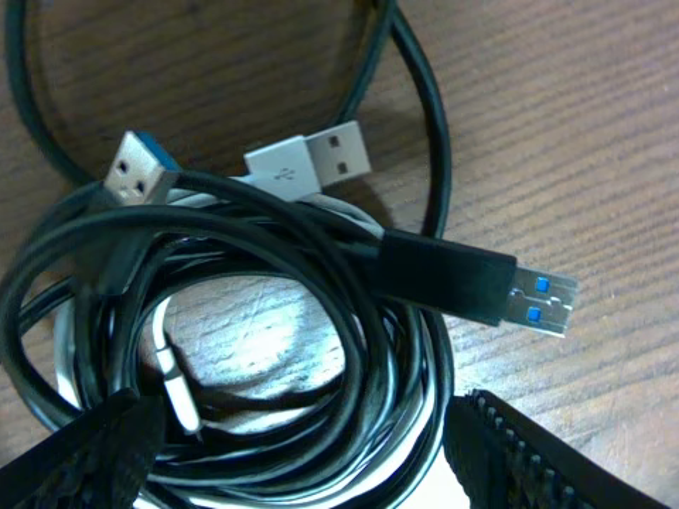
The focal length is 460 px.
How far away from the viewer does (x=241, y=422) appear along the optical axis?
138 millimetres

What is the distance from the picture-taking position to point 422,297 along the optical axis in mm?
101

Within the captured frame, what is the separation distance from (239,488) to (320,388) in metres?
0.036

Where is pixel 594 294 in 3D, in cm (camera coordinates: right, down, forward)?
(7.9, 1.3, 14.8)

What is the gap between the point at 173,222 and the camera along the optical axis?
0.275ft

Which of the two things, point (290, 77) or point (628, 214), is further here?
point (628, 214)

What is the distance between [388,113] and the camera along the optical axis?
4.88 inches

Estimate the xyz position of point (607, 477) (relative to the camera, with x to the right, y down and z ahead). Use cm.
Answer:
(3.6, 3.0, 6.4)

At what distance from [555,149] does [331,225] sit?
0.071m

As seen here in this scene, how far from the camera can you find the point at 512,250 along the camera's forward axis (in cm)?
14.0

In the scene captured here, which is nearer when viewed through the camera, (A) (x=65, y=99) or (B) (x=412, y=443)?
(A) (x=65, y=99)

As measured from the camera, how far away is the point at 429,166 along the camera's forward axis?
129 millimetres

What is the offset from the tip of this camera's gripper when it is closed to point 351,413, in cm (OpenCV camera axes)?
(1.1, 0.6, 2.1)

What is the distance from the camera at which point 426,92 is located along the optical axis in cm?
12.3

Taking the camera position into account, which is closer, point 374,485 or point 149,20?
point 149,20

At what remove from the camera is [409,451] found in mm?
132

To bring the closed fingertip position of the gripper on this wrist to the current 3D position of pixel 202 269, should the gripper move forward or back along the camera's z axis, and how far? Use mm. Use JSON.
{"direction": "forward", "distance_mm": 20}

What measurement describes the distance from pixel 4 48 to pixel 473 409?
135 mm

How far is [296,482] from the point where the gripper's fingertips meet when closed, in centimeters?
4.0

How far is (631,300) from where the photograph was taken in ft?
0.494

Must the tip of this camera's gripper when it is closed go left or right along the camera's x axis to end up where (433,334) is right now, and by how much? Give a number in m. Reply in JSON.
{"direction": "right", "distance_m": 0.033}

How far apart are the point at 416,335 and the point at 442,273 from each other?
2.7cm

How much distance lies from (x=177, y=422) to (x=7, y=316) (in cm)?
5.6

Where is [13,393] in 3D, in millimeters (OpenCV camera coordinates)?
(-94, 40, 124)

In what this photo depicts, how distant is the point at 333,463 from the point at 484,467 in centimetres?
4.7
